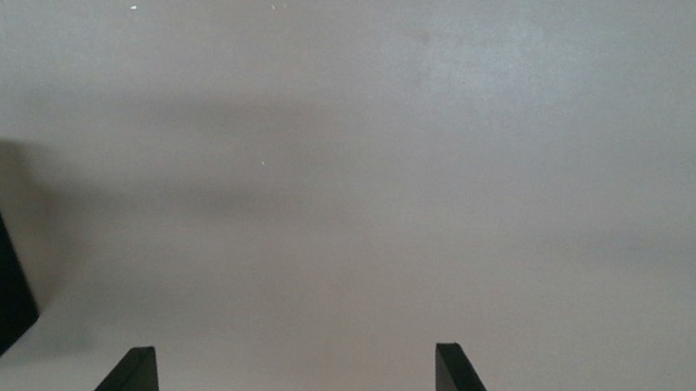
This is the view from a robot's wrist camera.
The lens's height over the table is 47.5 cm.
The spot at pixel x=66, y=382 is 0.0 cm above the table.
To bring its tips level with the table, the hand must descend 32.9 cm.
